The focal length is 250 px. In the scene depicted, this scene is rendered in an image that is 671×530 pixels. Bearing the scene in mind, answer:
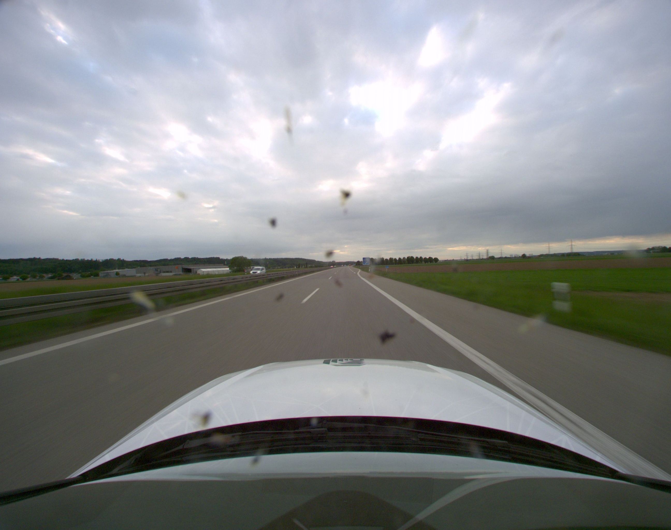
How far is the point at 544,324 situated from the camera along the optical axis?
20.1 ft

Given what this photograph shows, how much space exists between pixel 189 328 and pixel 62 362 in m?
2.27

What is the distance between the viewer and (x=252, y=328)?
6103 millimetres

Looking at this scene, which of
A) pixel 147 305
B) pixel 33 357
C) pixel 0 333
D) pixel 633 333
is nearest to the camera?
pixel 33 357

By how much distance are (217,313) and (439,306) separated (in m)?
7.52

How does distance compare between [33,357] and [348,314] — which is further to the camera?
[348,314]

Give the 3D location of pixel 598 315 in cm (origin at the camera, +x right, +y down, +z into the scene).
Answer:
(586, 116, 570)

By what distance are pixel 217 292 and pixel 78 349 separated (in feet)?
31.7

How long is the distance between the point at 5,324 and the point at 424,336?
865 cm

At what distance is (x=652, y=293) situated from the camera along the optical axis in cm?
1694

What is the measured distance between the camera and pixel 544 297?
7.74m

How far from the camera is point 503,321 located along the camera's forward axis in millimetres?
6590

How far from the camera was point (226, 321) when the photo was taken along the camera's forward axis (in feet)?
22.7

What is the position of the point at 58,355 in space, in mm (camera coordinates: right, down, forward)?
(-4908, 1585, 4374)

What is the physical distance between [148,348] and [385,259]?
3677 cm

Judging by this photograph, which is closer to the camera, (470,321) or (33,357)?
(33,357)

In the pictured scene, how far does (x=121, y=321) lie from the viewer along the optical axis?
7250mm

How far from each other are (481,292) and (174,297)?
12.9m

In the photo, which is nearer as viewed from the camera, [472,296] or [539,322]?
[539,322]

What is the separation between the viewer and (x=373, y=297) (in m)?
11.7

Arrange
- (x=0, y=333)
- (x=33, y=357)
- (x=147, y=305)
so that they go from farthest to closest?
(x=147, y=305) > (x=0, y=333) > (x=33, y=357)

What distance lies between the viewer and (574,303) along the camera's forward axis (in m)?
7.13

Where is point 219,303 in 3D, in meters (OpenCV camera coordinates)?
(-5.00, 1.65, 10.45)
